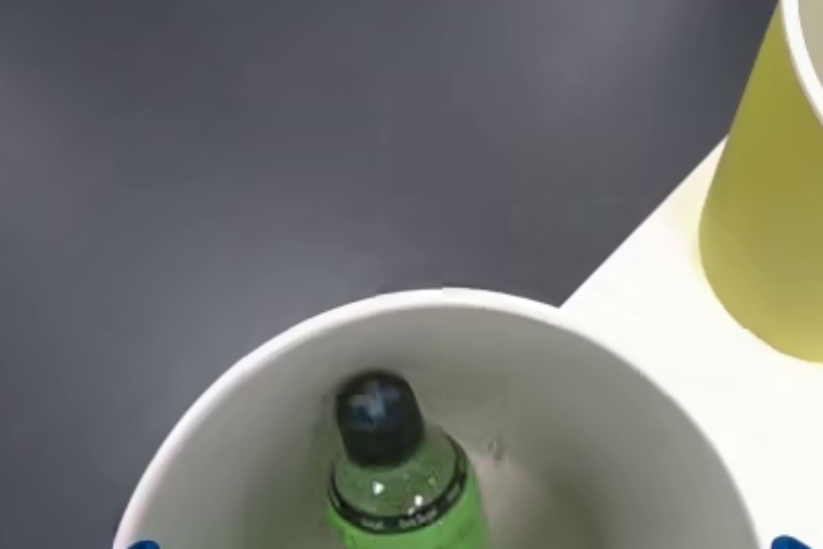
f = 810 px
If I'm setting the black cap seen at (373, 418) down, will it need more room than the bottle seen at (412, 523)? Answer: No.
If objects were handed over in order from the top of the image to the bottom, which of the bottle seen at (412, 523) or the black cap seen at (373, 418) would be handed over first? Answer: The black cap.
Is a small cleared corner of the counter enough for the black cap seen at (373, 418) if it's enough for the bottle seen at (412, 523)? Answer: Yes.
